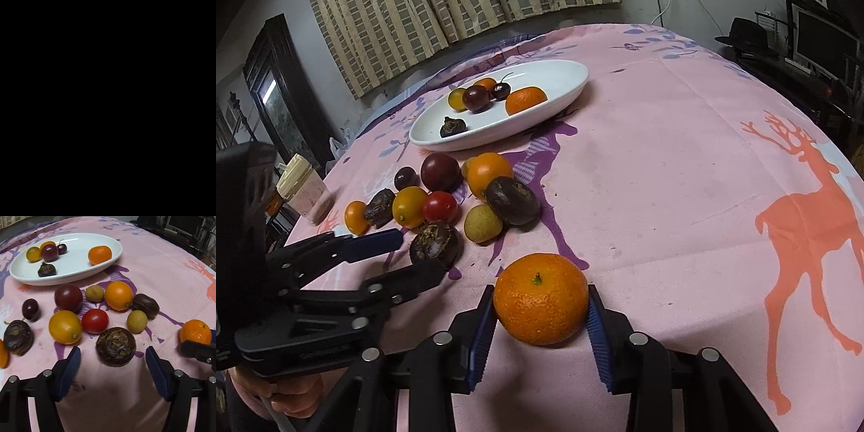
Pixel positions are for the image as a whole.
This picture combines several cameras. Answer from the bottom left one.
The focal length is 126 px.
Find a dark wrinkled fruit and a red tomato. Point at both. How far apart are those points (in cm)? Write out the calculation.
Dark wrinkled fruit: pixel (116, 346), depth ≈ 12.0 cm
Red tomato: pixel (95, 320), depth ≈ 13.4 cm
Offset across the image ≈ 3.3 cm
Depth offset = 13.4 − 12.0 = 1.4 cm
Total distance = √(offset across the image² + depth offset²) = √(3.3² + 1.4²) = 3.6 cm
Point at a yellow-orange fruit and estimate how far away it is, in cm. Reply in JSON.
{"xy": [65, 327], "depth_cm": 11.8}
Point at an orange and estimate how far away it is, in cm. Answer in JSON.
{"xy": [99, 255], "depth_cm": 20.4}
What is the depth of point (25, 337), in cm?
11.9
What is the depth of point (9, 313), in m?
0.152
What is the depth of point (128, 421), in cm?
8.8
